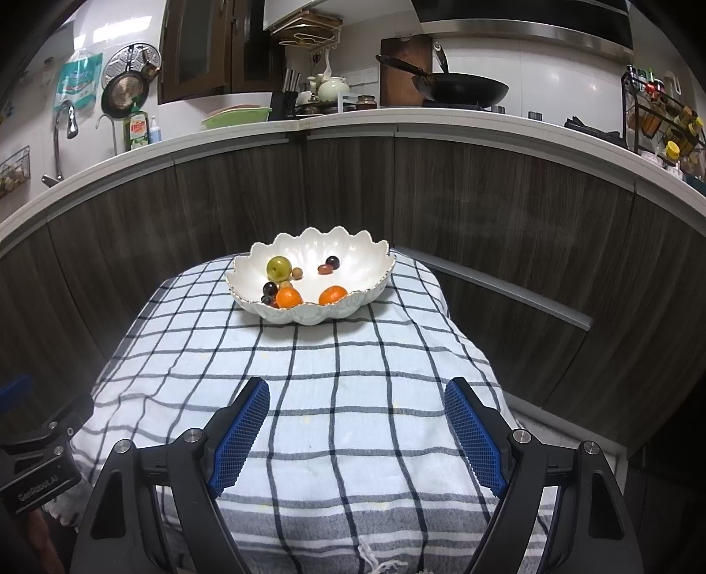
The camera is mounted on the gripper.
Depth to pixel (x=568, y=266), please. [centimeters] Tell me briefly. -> Pixel (x=568, y=266) has a depth from the camera of 45.9 centimeters.
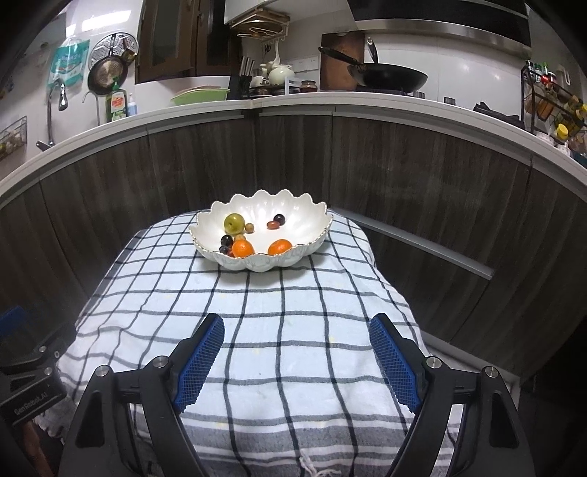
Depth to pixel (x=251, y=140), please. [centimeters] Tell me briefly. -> Pixel (x=251, y=140) has a depth from the camera of 85.6 centimeters.
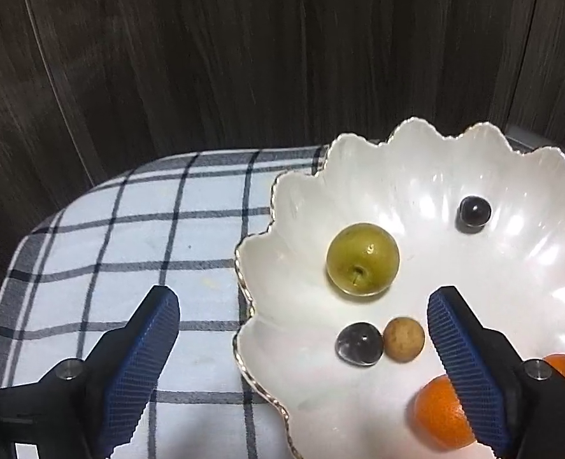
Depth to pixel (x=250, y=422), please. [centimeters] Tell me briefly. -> Pixel (x=250, y=422) has a depth from the camera of 21.7 centimeters.
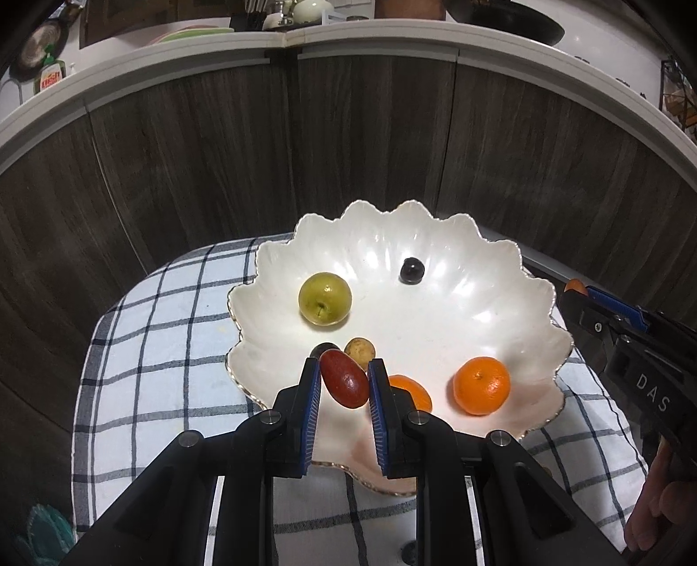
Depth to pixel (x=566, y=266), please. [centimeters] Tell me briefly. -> Pixel (x=566, y=266) has a depth from the camera of 41.8 centimeters.
